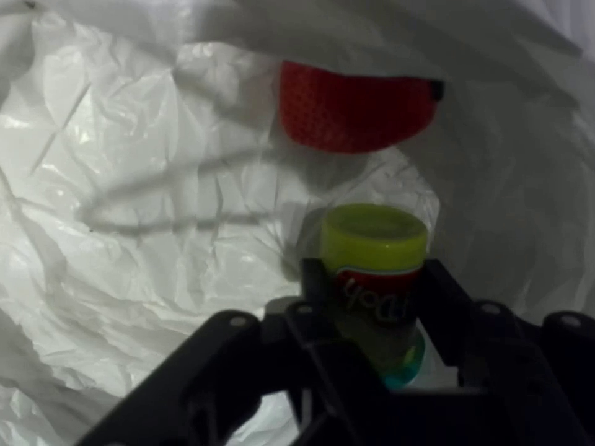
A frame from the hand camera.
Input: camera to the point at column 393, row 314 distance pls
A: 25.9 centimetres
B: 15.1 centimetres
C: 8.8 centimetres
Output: B
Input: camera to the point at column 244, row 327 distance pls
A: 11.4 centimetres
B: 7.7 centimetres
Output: A
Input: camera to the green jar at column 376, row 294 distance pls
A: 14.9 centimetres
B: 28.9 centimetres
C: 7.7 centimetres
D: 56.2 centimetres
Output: A
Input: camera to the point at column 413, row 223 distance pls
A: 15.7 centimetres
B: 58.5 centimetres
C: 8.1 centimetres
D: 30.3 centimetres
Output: A
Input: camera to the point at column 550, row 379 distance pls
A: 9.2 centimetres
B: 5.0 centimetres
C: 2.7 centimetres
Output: A
